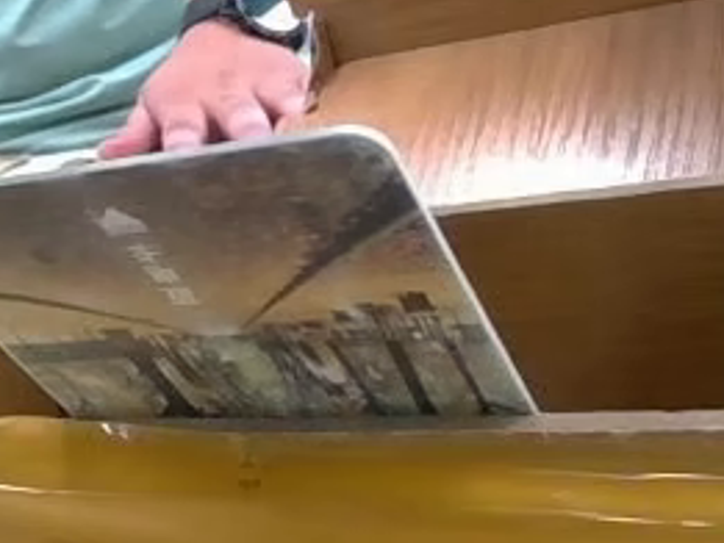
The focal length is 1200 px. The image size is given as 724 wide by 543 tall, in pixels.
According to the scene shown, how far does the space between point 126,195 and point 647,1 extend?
0.16 meters

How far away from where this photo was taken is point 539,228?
0.13m

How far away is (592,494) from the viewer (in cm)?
10.7

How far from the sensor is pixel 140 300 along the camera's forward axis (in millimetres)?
111

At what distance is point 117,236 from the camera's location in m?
0.10

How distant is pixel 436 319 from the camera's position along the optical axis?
0.10 m

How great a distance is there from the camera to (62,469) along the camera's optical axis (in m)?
0.13

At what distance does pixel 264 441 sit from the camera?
120 millimetres

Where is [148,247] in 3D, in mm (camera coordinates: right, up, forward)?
(-19, 2, 104)

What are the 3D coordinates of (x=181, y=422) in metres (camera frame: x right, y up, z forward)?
(-0.019, -0.016, 0.126)

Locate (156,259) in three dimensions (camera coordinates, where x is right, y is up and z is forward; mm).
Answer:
(-18, 1, 104)

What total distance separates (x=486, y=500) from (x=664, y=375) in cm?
3.6

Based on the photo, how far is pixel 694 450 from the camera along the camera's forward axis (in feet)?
0.34

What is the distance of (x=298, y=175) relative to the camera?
9.2 cm

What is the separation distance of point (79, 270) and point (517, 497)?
4.4cm
